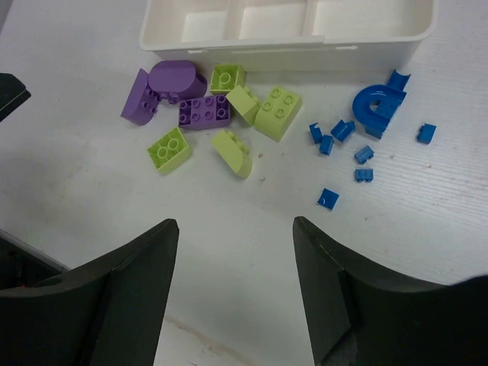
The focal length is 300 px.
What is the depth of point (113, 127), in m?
0.399
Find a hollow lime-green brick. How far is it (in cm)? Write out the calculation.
Location: (171, 150)
Opposite edges: (154, 163), (185, 140)
Size in the image = sqrt((185 - 154)^2 + (163 - 140)^2) = 39 px
Actual size: about 4.4 cm
Depth = focal length * actual size / size in the image = 300 * 4.4 / 39 = 33.8 cm
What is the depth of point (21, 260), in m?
0.394
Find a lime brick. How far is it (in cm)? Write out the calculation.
Location: (226, 142)
Opposite edges: (218, 132), (250, 171)
Size in the image = sqrt((250 - 218)^2 + (171 - 132)^2) = 50 px
Actual size: about 5.2 cm
Depth = focal length * actual size / size in the image = 300 * 5.2 / 50 = 31.2 cm
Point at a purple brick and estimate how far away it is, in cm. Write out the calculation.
Location: (207, 112)
Opposite edges: (202, 98), (205, 128)
Size in the image = sqrt((205 - 202)^2 + (128 - 98)^2) = 30 px
Actual size: about 3.4 cm
Depth = focal length * actual size / size in the image = 300 * 3.4 / 30 = 34.0 cm
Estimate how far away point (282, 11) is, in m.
0.340
